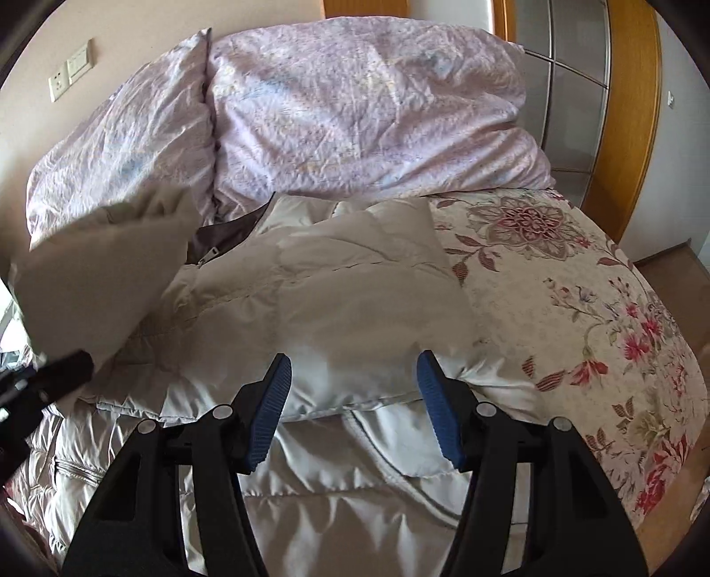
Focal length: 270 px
Which is further off, the surface at 416,64 or the surface at 330,381? Tell me briefly.
Answer: The surface at 416,64, by depth.
Which is further off, the surface at 460,366 or the surface at 512,150? Tell me briefly.
Answer: The surface at 512,150, by depth.
Which is further off, the surface at 395,373 or the surface at 515,112? Tell me briefly.
Answer: The surface at 515,112, by depth.
how far is it the surface at 330,381 to the surface at 395,373
[centimetres] No need to be exact. Tell me briefly.
Answer: It comes to 4 cm.
